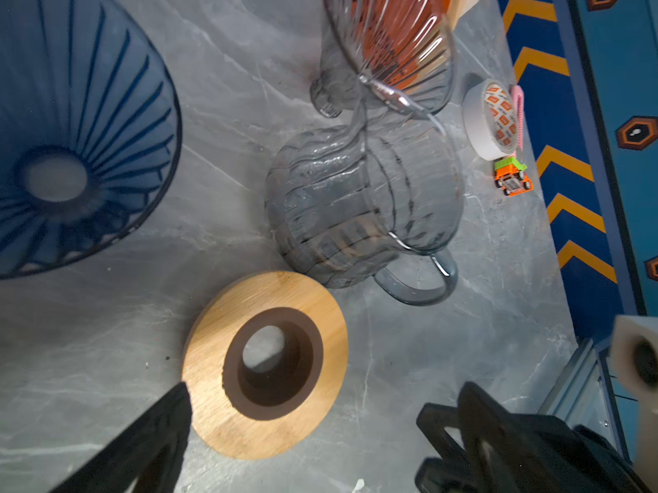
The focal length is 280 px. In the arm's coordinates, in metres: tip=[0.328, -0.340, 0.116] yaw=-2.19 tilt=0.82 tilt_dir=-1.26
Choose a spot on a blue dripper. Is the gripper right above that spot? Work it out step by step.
Blue dripper: pixel (48, 171)
Where the gripper would land: (247, 354)
Offset right in the picture ≈ -0.098 m
Offset up in the picture ≈ 0.090 m
Picture right, in the arm's axes = (cos(yaw), sin(yaw)) = (cos(-2.19), sin(-2.19)) = (-0.580, -0.814)
Picture up, in the arm's axes = (-sin(yaw), cos(yaw)) = (0.814, -0.580)
Move = offset right × picture right + offset up × picture up = -0.098 × (-0.580, -0.814) + 0.090 × (0.814, -0.580) = (0.130, 0.028) m
New position = tip + move = (0.328, -0.340) + (0.130, 0.028) = (0.458, -0.312) m
Length of the move = √(0.130² + 0.028²) = 0.133 m
Lined up (within 0.02 m)? 0.133 ≥ 0.02, so no
